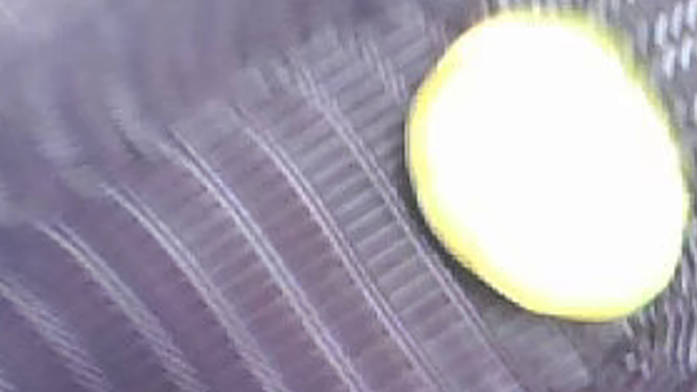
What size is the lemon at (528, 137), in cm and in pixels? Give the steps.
Actual span ≈ 10.3 cm
Endpoints: (461, 37), (640, 305)
Span in the image = √((640 - 461)² + (305 - 37)²) = 322 px
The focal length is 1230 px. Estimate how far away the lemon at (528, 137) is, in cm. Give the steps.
Depth = focal length × actual span / span in the image = 1230 × 10.3 / 322 = 39.3 cm
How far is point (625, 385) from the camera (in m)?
0.402
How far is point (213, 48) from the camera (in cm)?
37.3
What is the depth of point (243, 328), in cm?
39.2
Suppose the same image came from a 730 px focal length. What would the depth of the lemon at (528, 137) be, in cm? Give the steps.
Depth = focal length × actual span / span in the image = 730 × 10.3 / 322 = 23.4 cm
